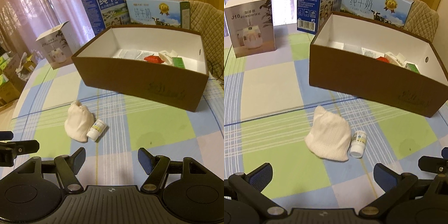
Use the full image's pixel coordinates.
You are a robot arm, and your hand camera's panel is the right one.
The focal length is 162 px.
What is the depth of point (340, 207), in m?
0.245
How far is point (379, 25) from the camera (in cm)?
41.2
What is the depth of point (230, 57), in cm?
42.7
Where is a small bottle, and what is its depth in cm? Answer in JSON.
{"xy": [357, 144], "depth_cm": 28.5}
